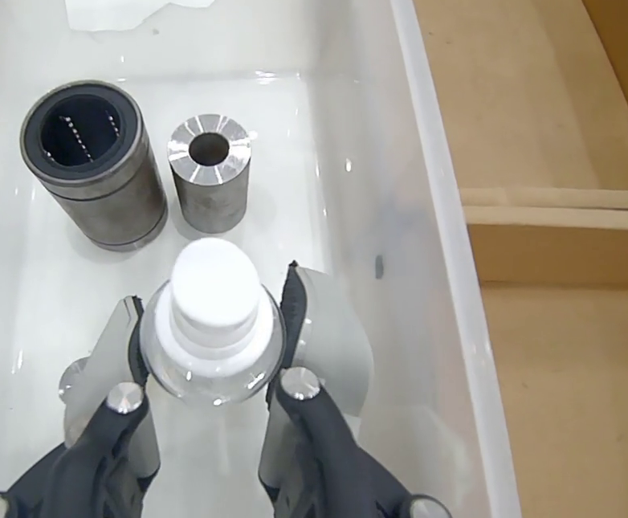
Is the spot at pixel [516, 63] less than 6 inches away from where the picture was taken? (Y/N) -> N.
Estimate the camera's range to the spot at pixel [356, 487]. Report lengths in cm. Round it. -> I'd say 7 centimetres.
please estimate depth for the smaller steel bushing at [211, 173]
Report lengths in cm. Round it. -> Roughly 17 centimetres.
